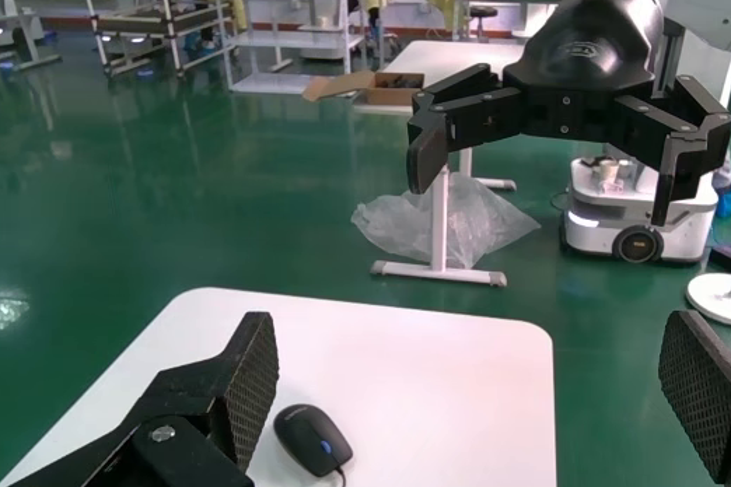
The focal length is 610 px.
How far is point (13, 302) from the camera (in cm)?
221.1
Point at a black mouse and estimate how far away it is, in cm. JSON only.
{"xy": [315, 444], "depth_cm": 61.1}
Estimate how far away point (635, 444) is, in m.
1.62
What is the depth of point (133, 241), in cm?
259.0
